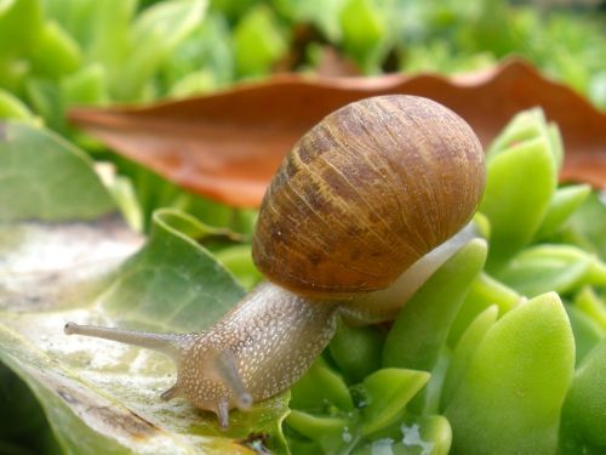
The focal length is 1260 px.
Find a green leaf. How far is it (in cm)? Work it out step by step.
Location: (518, 197)
Endpoints: (496, 269), (533, 138)
Size in pixels = sqrt((533 - 496)^2 + (269 - 138)^2) = 136 px
True size ≈ 1.7 cm
Distance from the camera = focal length * true size / size in pixels = 1260 * 1.7 / 136 = 15.8 cm
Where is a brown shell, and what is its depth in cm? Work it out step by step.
Location: (369, 197)
Endpoints: (262, 269), (468, 126)
Size in pixels = sqrt((468 - 262)^2 + (269 - 126)^2) = 251 px
True size ≈ 2.8 cm
Distance from the camera = focal length * true size / size in pixels = 1260 * 2.8 / 251 = 14.1 cm
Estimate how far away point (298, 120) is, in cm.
20.0
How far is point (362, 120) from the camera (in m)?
0.14
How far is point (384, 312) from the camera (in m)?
0.15
